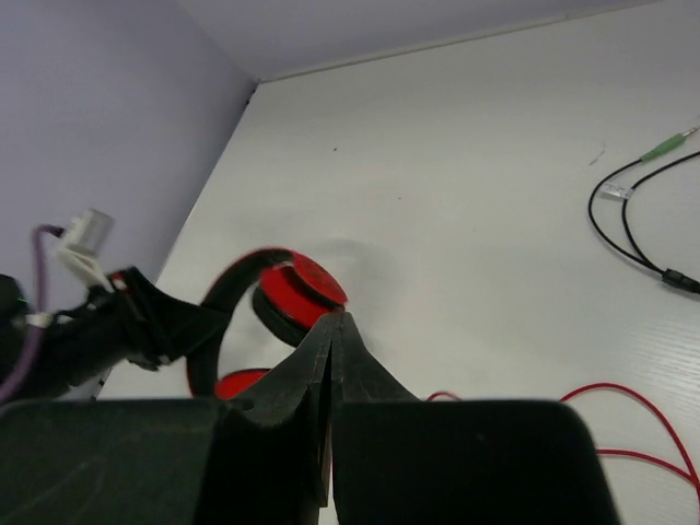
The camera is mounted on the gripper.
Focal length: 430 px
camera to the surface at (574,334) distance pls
Maybe 34.5 centimeters.
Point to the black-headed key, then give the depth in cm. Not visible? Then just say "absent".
absent
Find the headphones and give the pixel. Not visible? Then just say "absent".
(289,301)
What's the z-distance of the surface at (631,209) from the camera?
I'd estimate 35.9 centimeters.
